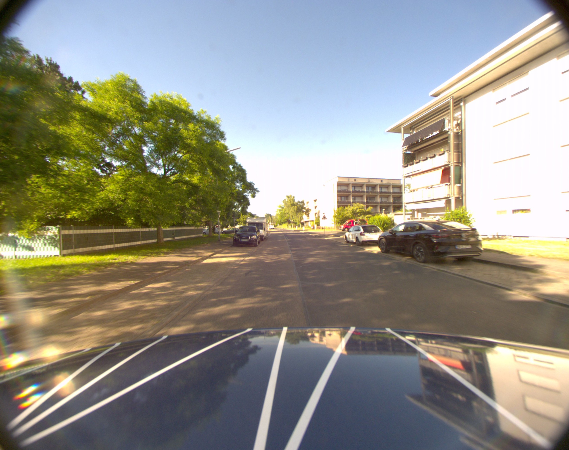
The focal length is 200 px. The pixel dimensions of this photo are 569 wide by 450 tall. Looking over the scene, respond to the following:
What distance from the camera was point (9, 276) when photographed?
6.19m

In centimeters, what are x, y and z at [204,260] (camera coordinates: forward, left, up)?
(1000, 406, -167)

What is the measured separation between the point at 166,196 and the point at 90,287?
6383 millimetres

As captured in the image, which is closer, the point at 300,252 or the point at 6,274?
the point at 6,274

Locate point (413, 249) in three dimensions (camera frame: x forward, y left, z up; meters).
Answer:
(7.84, -5.00, -0.88)

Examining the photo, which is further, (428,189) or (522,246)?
(428,189)

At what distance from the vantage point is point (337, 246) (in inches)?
585

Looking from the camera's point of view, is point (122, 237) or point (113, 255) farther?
point (122, 237)

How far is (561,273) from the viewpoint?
5.50m

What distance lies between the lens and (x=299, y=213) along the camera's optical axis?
68468 mm

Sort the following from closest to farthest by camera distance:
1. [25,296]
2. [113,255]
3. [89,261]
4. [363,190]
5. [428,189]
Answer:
[25,296]
[89,261]
[113,255]
[428,189]
[363,190]

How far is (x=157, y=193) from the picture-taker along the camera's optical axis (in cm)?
949

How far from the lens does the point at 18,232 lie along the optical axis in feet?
16.7

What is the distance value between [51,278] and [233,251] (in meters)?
8.13

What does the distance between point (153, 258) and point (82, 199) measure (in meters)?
4.01

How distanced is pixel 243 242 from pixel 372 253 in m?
8.87

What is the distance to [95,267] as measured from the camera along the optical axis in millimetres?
7331

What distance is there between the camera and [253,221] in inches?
866

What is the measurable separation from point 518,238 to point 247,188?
76.8ft

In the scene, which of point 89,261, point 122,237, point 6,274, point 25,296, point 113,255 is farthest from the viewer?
point 122,237

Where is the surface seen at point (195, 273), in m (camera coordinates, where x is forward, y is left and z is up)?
(7.61, 3.42, -1.75)

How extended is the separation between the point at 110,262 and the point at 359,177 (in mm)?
54369

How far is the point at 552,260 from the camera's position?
6746mm
